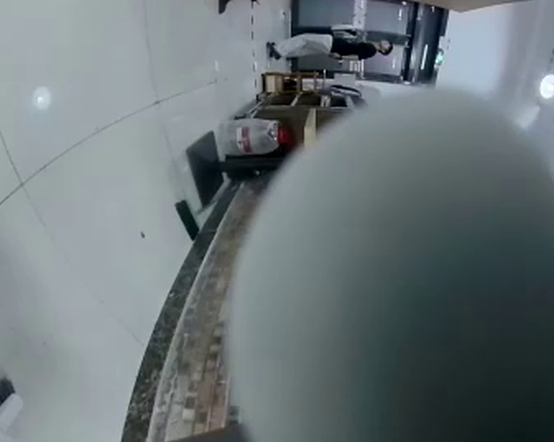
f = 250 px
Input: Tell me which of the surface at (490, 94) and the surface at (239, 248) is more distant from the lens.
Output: the surface at (490, 94)
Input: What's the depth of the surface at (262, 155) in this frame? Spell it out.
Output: two hundred eight centimetres
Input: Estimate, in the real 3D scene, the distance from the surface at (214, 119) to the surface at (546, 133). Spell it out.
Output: six hundred seventy-nine centimetres
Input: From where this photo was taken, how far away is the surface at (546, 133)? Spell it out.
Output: three hundred fifty-five centimetres
